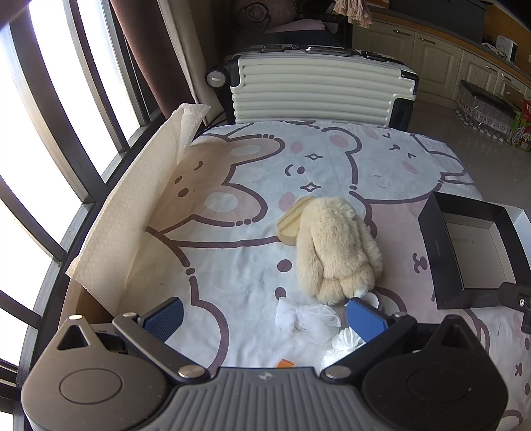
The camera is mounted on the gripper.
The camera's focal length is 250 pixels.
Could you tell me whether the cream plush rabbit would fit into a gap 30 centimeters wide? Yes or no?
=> yes
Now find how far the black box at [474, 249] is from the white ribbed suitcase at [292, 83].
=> about 54.4 centimeters
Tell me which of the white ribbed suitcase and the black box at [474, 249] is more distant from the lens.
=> the white ribbed suitcase
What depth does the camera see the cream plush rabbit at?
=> about 28.7 centimeters
